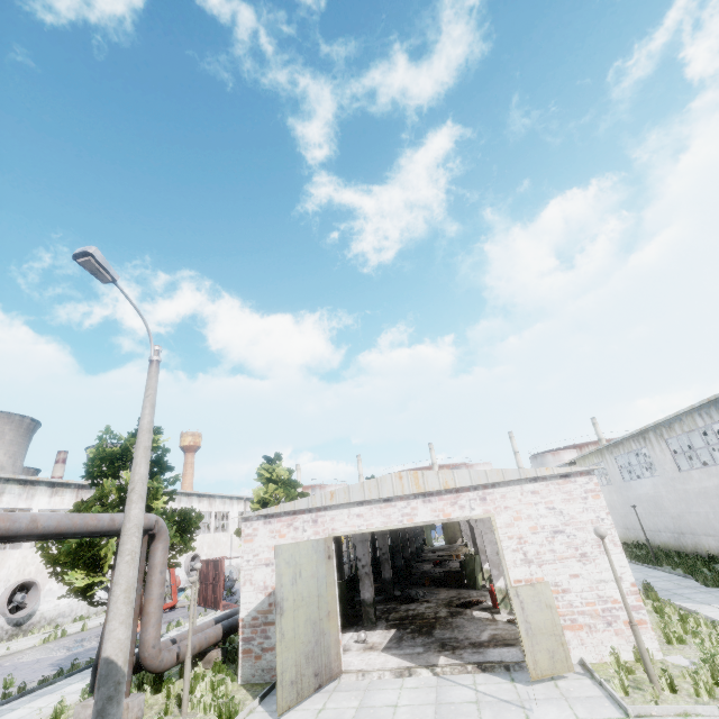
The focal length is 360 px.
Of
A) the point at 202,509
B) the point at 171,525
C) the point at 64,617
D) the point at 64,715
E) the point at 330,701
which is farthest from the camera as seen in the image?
the point at 202,509

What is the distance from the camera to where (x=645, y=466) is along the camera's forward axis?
37656mm

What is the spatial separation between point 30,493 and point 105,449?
1925 cm

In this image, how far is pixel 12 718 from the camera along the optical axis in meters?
11.3

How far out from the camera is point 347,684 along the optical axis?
10641 mm

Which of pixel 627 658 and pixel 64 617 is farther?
pixel 64 617

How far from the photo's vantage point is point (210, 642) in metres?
13.3

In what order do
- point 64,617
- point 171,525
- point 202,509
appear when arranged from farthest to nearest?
point 202,509, point 64,617, point 171,525

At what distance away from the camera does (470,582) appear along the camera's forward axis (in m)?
20.9

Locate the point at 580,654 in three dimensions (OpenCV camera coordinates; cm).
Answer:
(625, 834, 1017)

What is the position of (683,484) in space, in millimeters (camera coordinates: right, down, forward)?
(20299, 7845, 22516)

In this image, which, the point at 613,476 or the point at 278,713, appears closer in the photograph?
the point at 278,713

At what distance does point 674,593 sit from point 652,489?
1297 centimetres

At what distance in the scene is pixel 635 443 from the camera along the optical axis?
88.5ft

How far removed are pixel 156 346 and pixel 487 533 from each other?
1564 cm

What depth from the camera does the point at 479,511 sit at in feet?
39.7

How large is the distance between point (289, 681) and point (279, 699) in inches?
17.7

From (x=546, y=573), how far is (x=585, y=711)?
3.51 metres

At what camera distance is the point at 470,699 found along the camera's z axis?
8.93 metres

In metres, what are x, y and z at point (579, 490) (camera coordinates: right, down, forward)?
(7.15, 4.26, 11.70)

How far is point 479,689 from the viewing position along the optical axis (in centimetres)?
938

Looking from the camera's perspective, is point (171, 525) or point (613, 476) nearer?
point (171, 525)

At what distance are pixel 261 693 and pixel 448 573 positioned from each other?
15.8 meters
